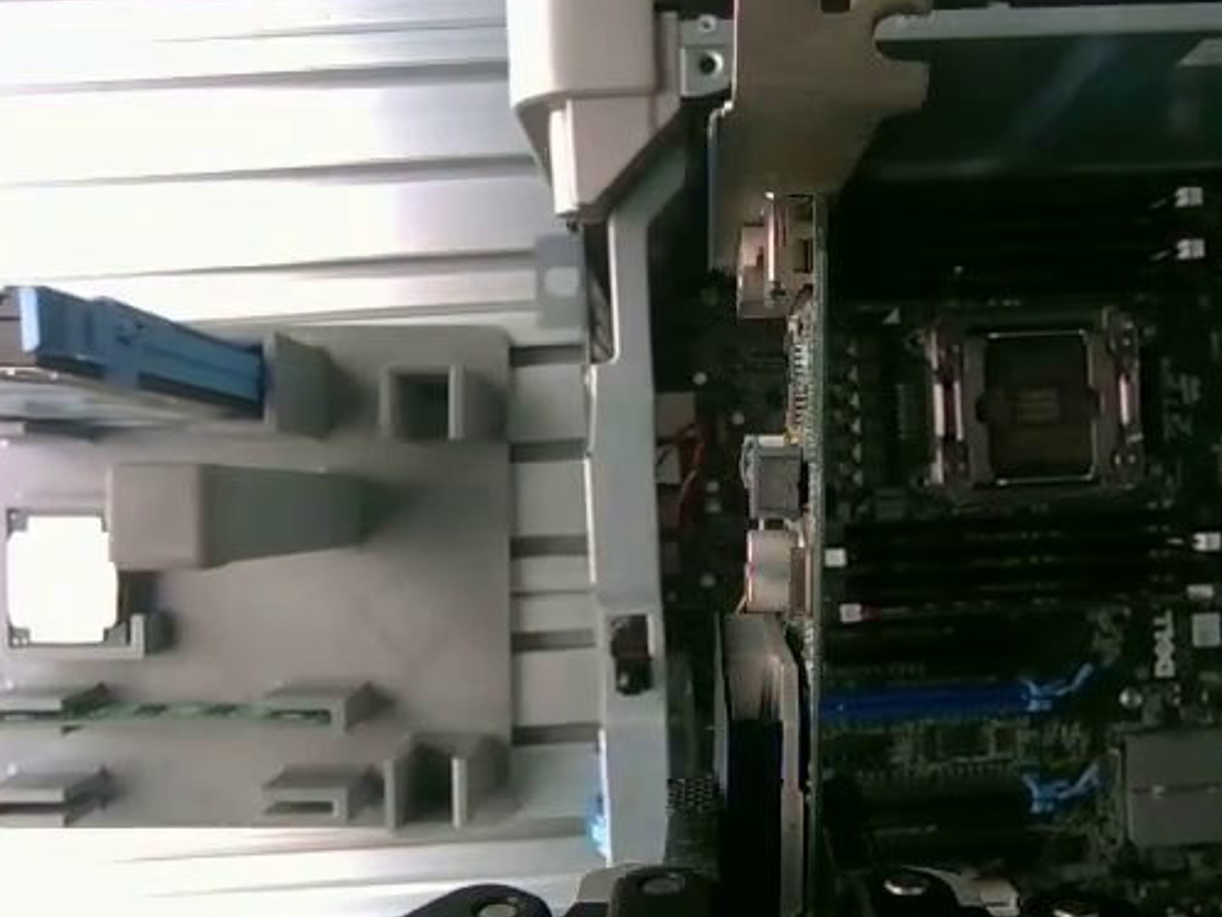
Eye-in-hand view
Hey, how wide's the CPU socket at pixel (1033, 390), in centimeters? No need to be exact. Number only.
8
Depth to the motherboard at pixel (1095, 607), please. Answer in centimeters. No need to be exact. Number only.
39
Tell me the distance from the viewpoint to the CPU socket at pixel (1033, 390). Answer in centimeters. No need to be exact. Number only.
39
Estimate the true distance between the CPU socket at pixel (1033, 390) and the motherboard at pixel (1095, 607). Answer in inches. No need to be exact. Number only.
4
